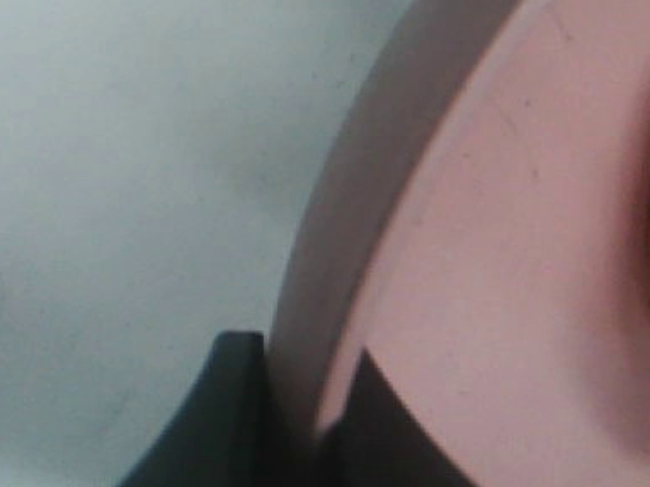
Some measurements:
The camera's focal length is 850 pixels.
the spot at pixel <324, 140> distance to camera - 30.4 cm
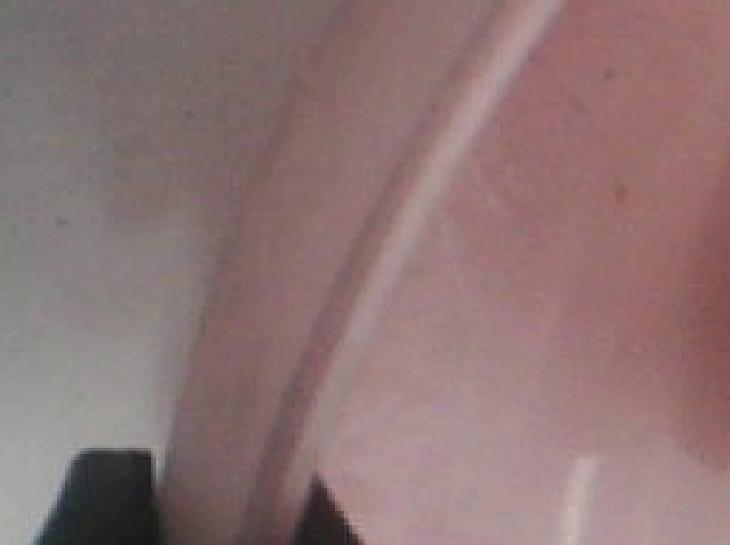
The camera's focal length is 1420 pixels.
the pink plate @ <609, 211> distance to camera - 12.7 cm
